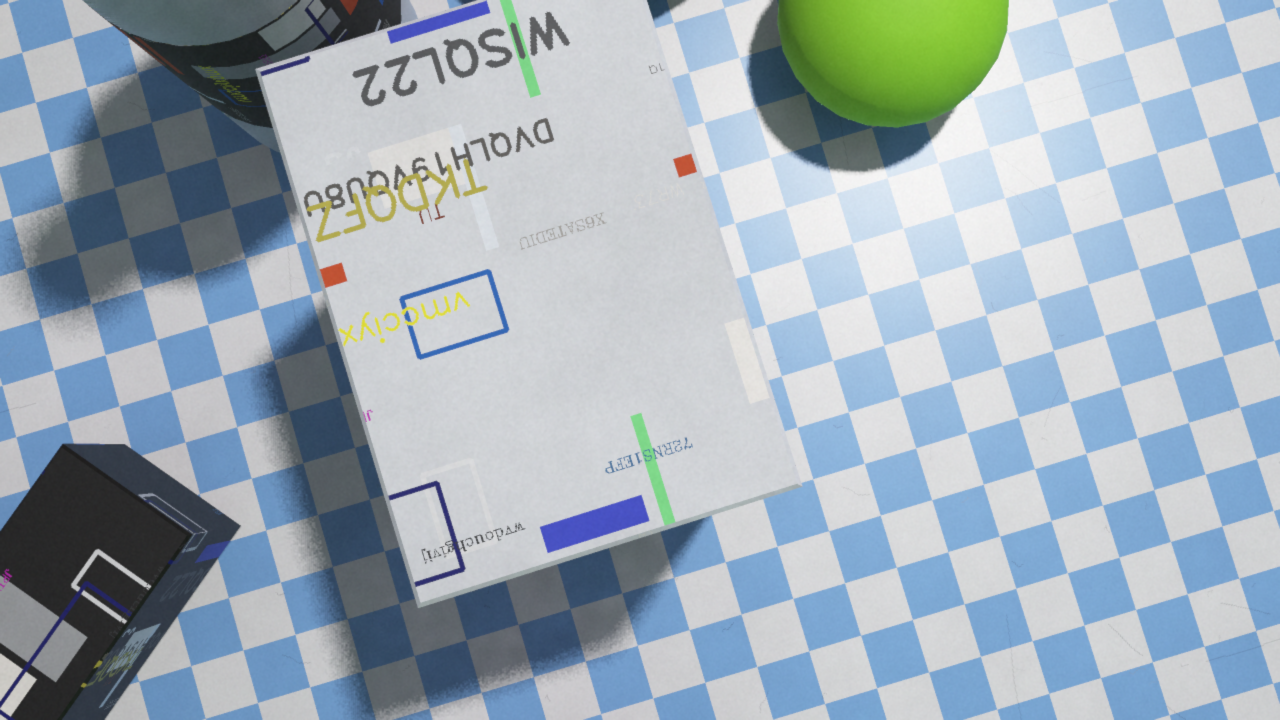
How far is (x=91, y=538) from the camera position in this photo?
0.356 m

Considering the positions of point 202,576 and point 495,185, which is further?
point 202,576

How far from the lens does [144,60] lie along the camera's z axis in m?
0.409

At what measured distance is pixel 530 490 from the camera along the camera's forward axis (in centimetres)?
24.1

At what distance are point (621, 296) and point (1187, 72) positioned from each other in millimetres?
239

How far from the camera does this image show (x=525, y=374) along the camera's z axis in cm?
24.2

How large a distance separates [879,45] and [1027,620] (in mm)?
163

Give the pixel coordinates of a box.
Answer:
(525, 285)

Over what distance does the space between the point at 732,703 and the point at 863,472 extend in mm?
74

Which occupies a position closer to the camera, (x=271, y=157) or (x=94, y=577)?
(x=94, y=577)

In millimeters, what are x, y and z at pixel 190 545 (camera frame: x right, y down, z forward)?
(-113, 47, 362)

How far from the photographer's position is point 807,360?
1.321 feet

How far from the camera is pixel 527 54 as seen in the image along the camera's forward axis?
246 millimetres

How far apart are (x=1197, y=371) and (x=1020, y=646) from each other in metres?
0.092

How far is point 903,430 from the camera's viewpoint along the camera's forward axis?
40.1 cm

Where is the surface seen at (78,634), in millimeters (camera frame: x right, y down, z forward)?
(-139, 68, 354)

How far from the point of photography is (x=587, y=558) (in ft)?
1.310

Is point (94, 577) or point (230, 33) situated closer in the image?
point (230, 33)
